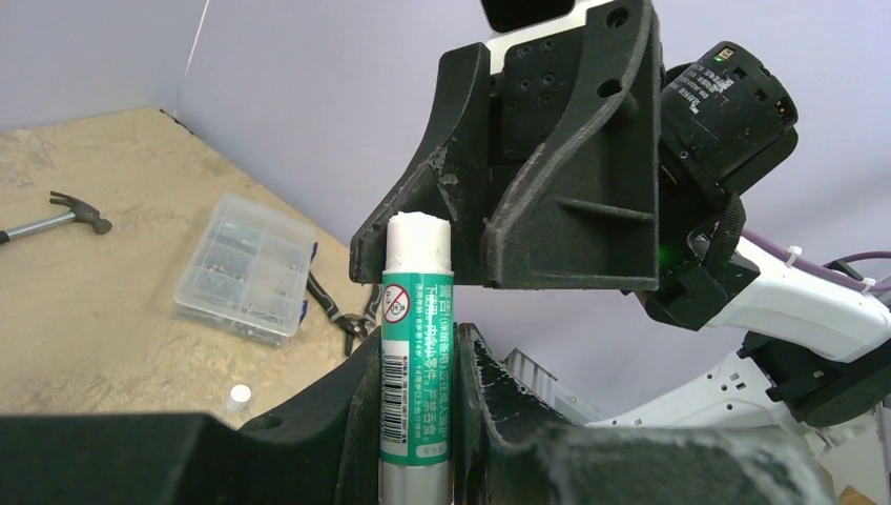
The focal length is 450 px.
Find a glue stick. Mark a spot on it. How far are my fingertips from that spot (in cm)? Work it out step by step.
Where the fingertips would meet: pixel (428, 330), depth ~ 14.8 cm
Glue stick: pixel (416, 342), depth ~ 11.4 cm
Ahead = object depth - fingertip depth = 11.4 - 14.8 = -3.4 cm
Right of the fingertips ~ -0.1 cm
Down from the fingertips ~ -0.3 cm
Distance = sqrt(ahead**2 + right**2 + down**2) = sqrt((-3.4)**2 + (-0.1)**2 + (-0.3)**2) = 3.4 cm
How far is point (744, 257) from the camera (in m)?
0.300
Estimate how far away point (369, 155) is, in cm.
73.2
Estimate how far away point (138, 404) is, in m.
0.415
